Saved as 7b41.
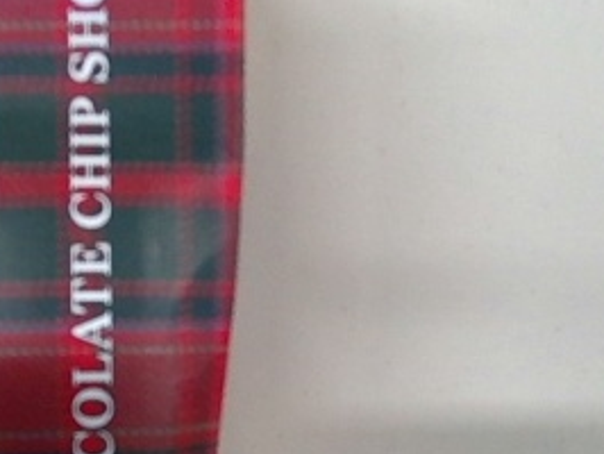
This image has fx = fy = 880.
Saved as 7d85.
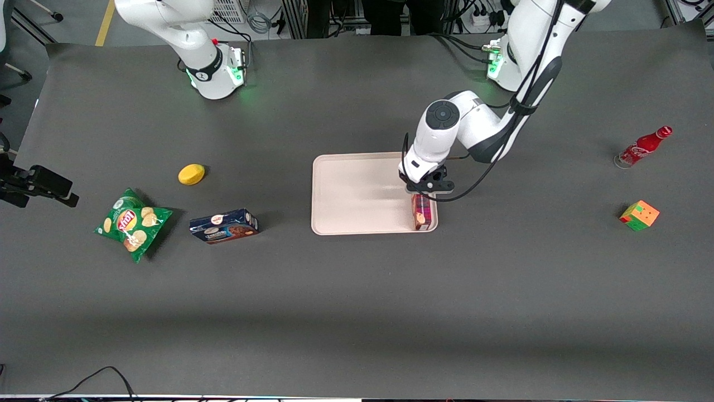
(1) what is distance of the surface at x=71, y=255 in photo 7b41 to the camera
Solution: 0.072 meters
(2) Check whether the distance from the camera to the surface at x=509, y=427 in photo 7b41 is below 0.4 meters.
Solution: yep
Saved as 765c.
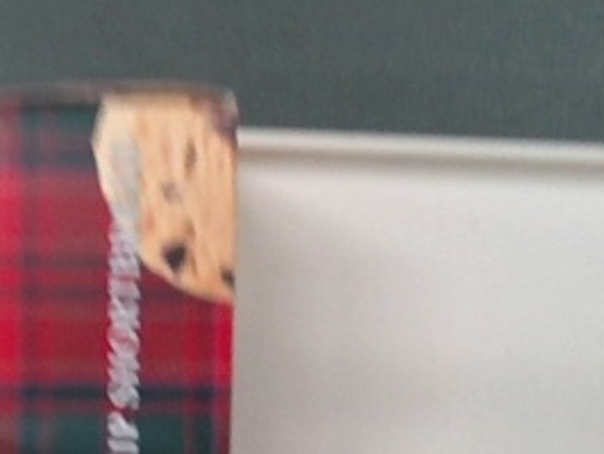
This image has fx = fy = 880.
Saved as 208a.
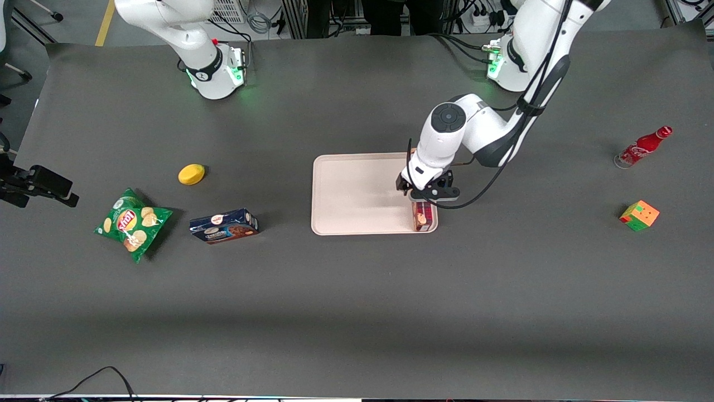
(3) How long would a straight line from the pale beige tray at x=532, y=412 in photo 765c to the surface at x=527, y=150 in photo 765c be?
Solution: 0.061 meters
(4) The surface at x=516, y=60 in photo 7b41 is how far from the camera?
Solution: 0.190 meters
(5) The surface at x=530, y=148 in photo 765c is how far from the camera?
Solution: 0.218 meters
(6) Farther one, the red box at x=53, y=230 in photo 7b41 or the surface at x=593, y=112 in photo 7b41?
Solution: the surface at x=593, y=112 in photo 7b41
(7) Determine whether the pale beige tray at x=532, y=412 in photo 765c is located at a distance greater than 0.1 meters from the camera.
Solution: yep
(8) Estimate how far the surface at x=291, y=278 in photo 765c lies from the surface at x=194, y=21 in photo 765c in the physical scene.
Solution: 0.063 meters
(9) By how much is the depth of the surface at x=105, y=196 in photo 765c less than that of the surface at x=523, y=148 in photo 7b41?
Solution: 0.062 meters
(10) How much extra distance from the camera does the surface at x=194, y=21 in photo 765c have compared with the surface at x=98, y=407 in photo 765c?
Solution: 0.079 meters
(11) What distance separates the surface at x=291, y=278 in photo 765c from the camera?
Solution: 0.205 meters
